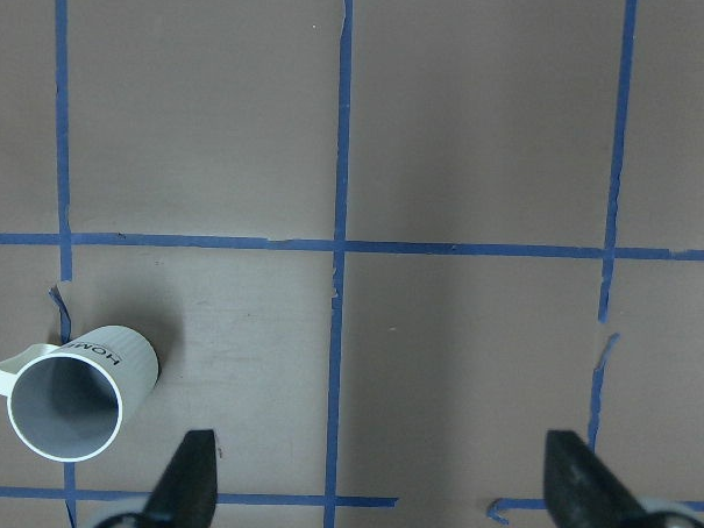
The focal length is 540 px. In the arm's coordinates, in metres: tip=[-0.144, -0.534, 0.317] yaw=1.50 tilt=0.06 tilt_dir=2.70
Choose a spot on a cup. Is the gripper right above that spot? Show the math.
Cup: pixel (71, 394)
Going straight down, the gripper lands at: (344, 294)
Offset right in the picture ≈ -0.235 m
Offset up in the picture ≈ -0.078 m
Picture right, in the arm's axes = (cos(yaw), sin(yaw)) = (cos(1.50), sin(1.50)) = (0.071, 0.997)
Picture up, in the arm's axes = (-sin(yaw), cos(yaw)) = (-0.997, 0.071)
Move = offset right * picture right + offset up * picture up = -0.235 * (0.071, 0.997) + (-0.078) * (-0.997, 0.071) = (0.061, -0.240) m
New position = tip + move = (-0.144, -0.534) + (0.061, -0.240) = (-0.083, -0.774) m
Distance to move = sqrt(0.061^2 + (-0.240)^2) = 0.248 m
Lined up (within 0.02 m)? 0.248 >= 0.02, so no
